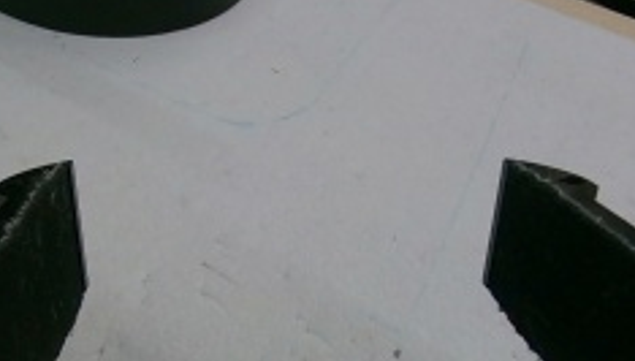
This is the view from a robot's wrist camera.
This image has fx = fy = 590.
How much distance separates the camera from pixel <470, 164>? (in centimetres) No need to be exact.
24 cm from the camera.
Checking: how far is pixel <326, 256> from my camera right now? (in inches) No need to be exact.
Pixel <326, 256> sits about 8 in away.
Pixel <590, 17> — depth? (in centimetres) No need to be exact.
It's 37 cm away.
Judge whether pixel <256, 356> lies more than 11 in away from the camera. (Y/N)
N
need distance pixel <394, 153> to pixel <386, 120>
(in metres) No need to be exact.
The distance is about 0.02 m.
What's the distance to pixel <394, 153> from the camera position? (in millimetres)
Maybe 241 mm.
